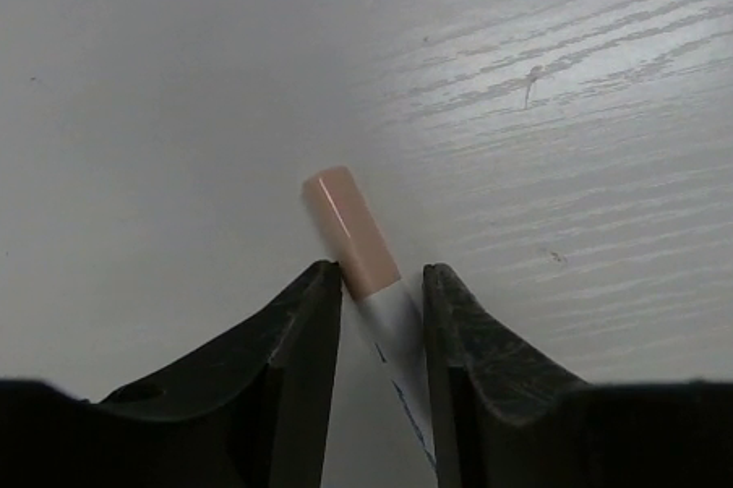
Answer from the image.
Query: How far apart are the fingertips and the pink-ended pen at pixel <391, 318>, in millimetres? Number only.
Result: 13
